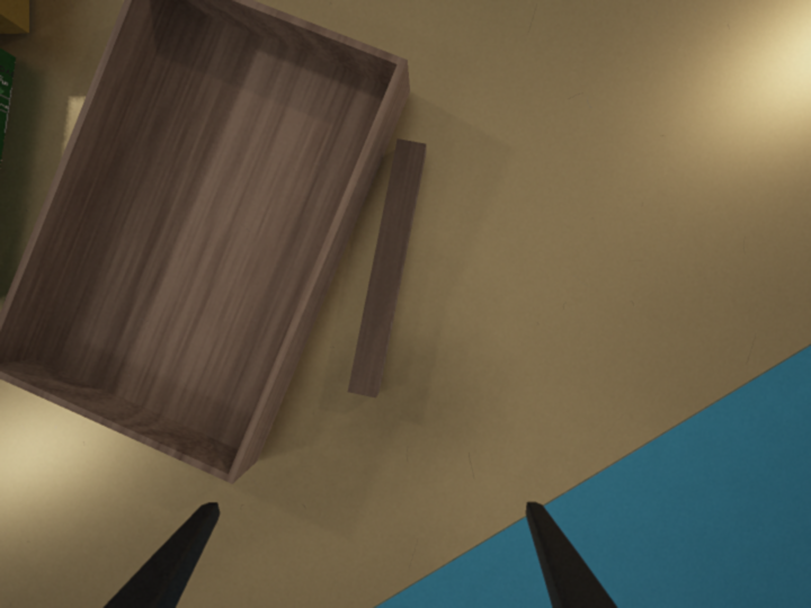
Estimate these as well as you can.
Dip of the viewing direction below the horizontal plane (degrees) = 87
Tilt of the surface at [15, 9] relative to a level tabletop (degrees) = 90
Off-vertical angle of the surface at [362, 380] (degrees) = 90
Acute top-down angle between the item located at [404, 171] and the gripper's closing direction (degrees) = 78
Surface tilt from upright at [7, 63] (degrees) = 0
